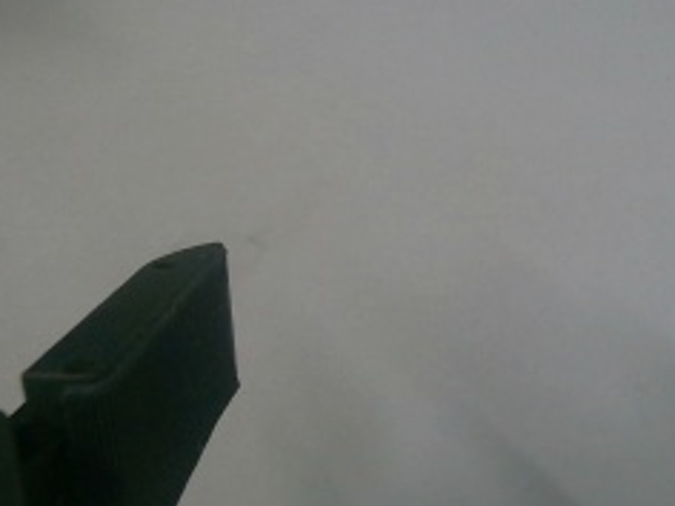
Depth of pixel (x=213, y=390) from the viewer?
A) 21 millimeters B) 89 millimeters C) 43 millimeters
B) 89 millimeters
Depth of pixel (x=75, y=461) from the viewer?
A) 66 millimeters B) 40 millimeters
A) 66 millimeters
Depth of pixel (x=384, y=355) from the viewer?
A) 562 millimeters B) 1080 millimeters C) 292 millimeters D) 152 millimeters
D) 152 millimeters
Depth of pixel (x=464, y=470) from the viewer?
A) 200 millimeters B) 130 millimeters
B) 130 millimeters
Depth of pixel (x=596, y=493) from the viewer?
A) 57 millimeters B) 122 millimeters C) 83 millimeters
B) 122 millimeters
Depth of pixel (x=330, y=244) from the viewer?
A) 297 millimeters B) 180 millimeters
B) 180 millimeters
